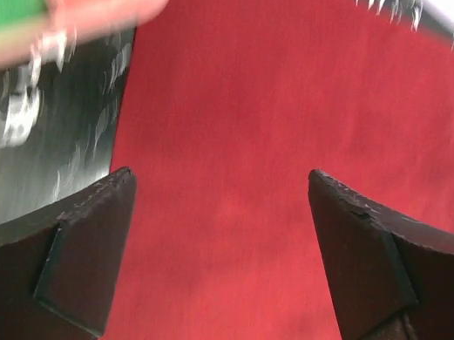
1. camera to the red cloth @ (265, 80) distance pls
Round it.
12 inches.
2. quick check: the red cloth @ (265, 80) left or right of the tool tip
Right.
